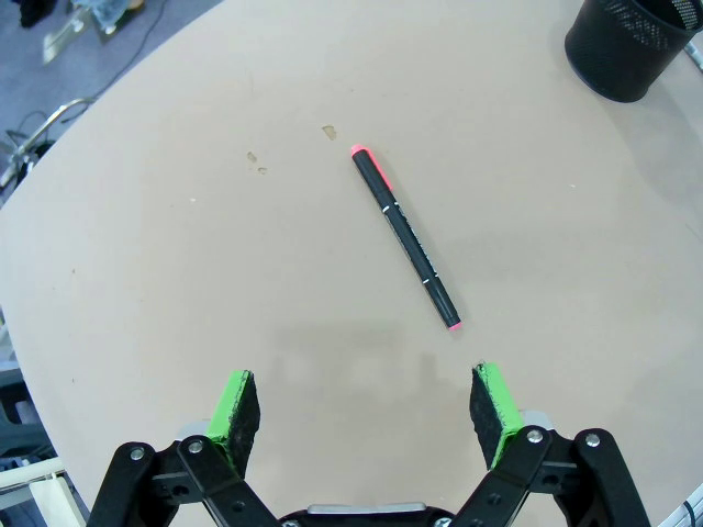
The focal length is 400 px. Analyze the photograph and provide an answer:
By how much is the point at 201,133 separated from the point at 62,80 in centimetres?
190.4

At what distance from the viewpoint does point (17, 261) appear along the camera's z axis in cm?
30.6

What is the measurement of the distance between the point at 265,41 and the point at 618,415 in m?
0.39

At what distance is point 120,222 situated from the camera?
11.26 inches

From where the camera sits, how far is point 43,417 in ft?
0.93

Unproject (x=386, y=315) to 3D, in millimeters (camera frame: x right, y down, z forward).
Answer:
(22, 29, 248)

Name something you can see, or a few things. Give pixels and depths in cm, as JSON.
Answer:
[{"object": "holder", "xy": [636, 45], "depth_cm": 17.1}, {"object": "black pen", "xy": [405, 235], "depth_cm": 24.5}]

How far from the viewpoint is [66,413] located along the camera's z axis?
10.98 inches

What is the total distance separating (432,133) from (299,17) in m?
0.15

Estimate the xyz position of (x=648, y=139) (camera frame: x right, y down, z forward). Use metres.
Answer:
(0.226, -0.098, 0.231)

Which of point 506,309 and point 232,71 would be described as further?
point 232,71

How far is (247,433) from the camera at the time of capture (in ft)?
0.41

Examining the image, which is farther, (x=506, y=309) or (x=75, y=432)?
(x=75, y=432)

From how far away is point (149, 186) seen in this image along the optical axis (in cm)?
28.5

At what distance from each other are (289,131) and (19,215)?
0.31 metres

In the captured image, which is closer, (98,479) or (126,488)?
(126,488)

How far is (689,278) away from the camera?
21.6 centimetres

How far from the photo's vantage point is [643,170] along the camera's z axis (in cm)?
23.0
